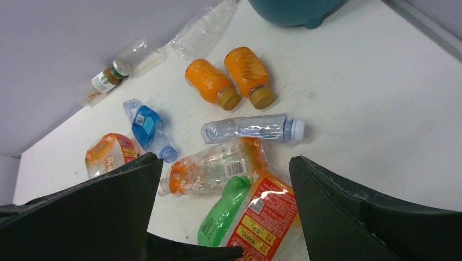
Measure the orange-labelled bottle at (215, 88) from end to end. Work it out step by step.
Real size ≈ 12.3 cm
Endpoints: (191, 63), (234, 107)
Apparent size = √((234 − 191)² + (107 − 63)²) = 62 px
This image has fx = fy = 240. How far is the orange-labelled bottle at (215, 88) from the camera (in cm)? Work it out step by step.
Depth = focal length × real size / apparent size = 240 × 12.3 / 62 = 47.6 cm
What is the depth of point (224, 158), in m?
0.39
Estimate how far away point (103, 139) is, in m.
0.52
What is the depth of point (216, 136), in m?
0.41
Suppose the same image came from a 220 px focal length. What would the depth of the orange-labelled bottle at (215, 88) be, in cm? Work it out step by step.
Depth = focal length × real size / apparent size = 220 × 12.3 / 62 = 43.6 cm
